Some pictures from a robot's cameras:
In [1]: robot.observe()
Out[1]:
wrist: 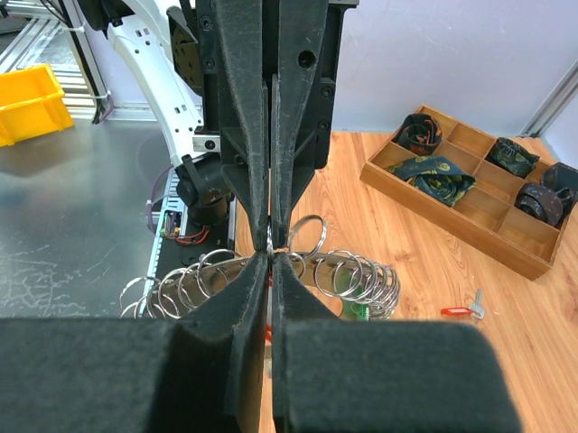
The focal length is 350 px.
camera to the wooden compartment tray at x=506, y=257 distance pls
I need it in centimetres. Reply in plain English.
Around 59.0 cm.

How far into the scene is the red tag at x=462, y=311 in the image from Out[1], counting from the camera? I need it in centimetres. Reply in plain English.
About 53.4 cm.

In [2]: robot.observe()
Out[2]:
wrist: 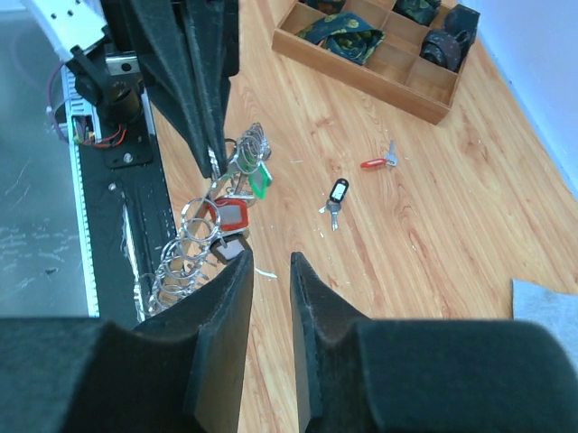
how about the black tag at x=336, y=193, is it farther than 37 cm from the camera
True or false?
True.

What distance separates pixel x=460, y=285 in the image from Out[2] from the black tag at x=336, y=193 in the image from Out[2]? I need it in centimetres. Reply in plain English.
Around 24.4 cm.

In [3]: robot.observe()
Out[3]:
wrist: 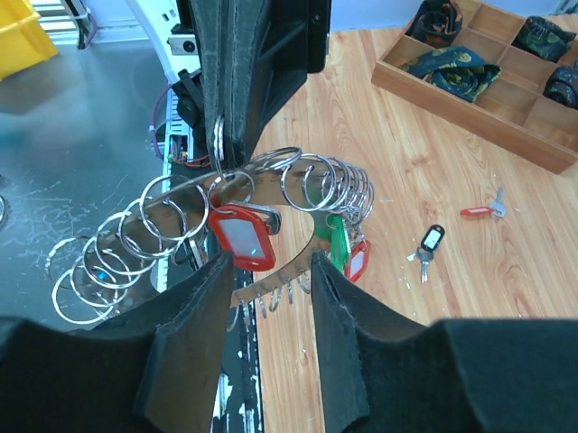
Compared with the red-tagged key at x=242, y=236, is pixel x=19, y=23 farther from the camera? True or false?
True.

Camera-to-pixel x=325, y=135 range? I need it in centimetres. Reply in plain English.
I'd say 59.2 cm.

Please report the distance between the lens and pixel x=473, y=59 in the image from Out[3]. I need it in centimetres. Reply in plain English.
Maybe 56.6 cm.

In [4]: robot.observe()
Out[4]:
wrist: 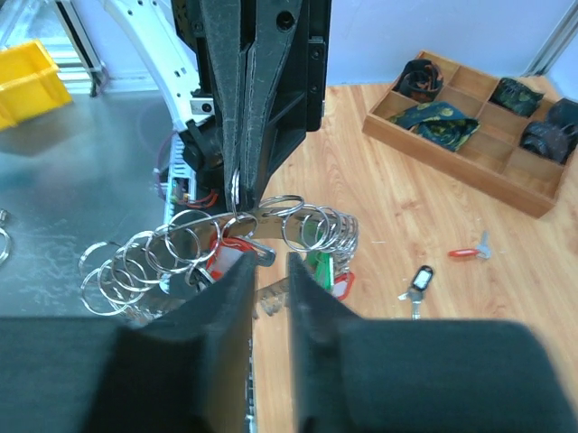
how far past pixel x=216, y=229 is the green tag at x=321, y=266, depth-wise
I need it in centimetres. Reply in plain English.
The green tag at x=321, y=266 sits 2.8 cm further back.

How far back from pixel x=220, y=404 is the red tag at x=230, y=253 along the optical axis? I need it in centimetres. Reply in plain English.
Approximately 8.4 cm.

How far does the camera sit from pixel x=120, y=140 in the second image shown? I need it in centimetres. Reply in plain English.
I'd estimate 54.5 cm.

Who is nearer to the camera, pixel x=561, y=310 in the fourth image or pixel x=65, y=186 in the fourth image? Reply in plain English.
Pretty sure it's pixel x=561, y=310 in the fourth image.

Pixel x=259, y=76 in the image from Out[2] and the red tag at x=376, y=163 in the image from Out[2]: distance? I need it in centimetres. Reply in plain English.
~26.6 cm

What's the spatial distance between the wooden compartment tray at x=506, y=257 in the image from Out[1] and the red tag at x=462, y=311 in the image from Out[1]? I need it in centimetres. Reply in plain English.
Looks like 13.9 cm.

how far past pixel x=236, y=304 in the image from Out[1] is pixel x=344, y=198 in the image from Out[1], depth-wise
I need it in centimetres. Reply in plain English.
Depth difference is 57.8 cm.

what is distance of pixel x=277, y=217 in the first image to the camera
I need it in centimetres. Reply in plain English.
The depth is 13.8 cm.

